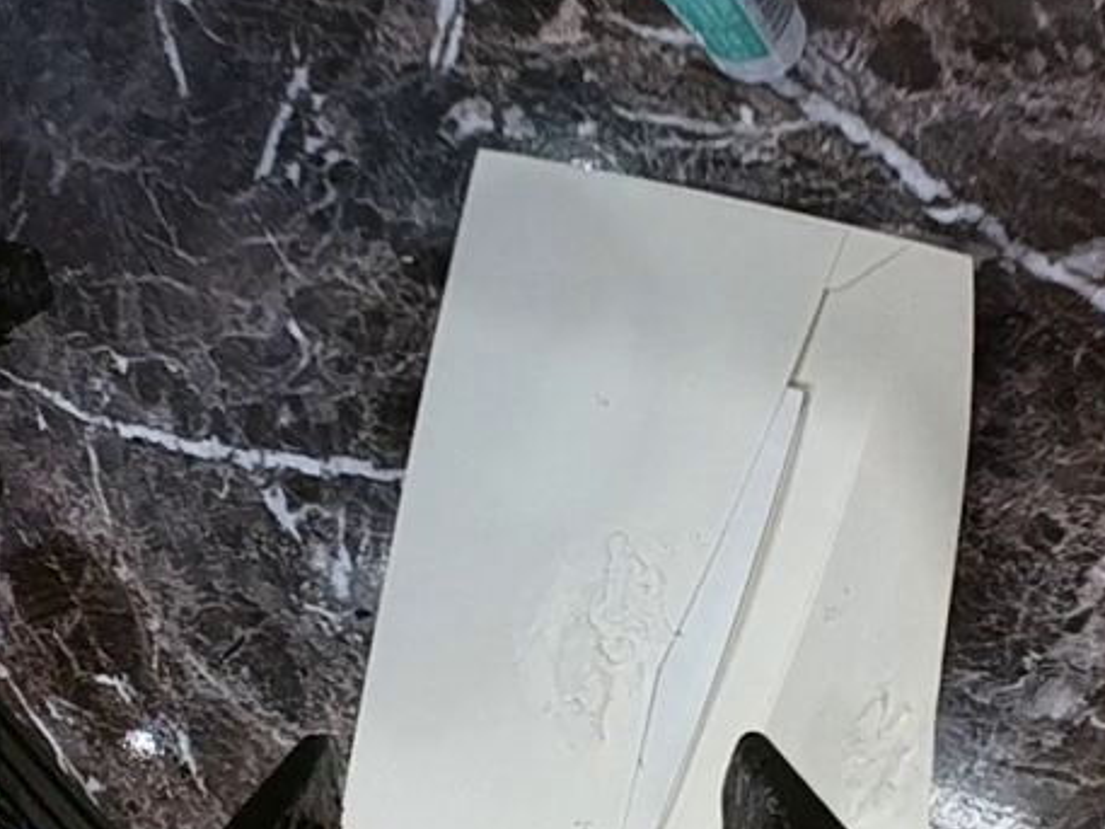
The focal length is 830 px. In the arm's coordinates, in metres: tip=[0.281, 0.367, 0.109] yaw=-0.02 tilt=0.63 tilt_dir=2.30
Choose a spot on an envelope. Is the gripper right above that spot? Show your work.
Envelope: at (678, 528)
Where the gripper would land: (724, 583)
Offset right in the image ≈ -0.011 m
Offset up in the image ≈ 0.012 m
Image right, in the arm's axes = (cos(yaw), sin(yaw)) = (cos(-0.02), sin(-0.02)) = (1.000, -0.020)
Image up, in the arm's axes = (-sin(yaw), cos(yaw)) = (0.020, 1.000)
Move = offset right * image right + offset up * image up = -0.011 * (1.000, -0.020) + 0.012 * (0.020, 1.000) = (-0.011, 0.012) m
Target = tip + move = (0.281, 0.367) + (-0.011, 0.012) = (0.270, 0.379) m
Distance to move = sqrt((-0.011)^2 + 0.012^2) = 0.016 m
Lined up (within 0.02 m)? 0.016 < 0.02, so yes
